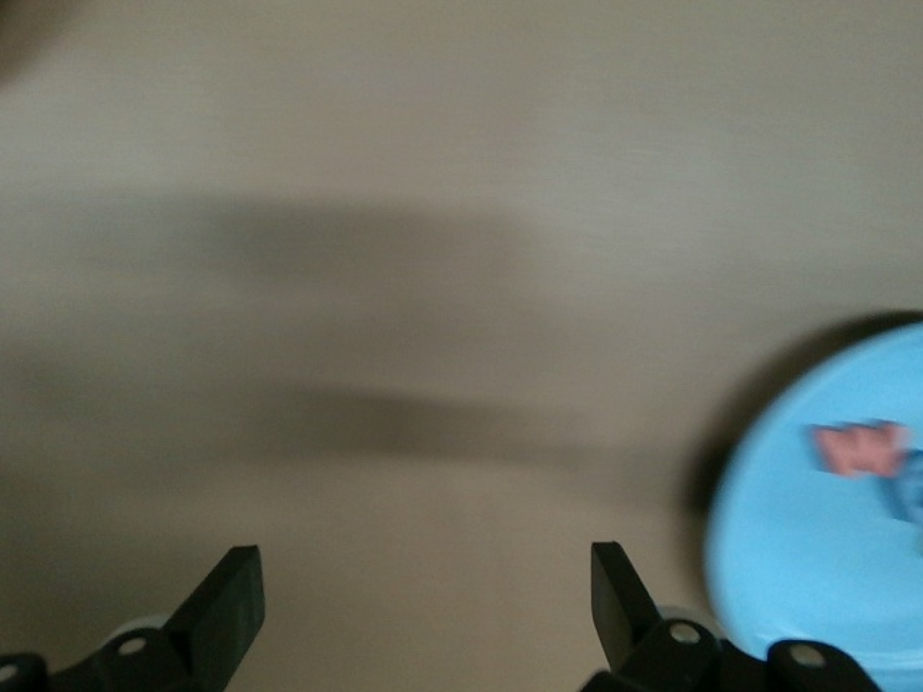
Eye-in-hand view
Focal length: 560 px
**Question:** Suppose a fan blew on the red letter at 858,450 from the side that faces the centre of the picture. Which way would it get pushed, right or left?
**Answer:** right

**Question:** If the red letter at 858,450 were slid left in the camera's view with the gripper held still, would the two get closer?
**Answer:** yes

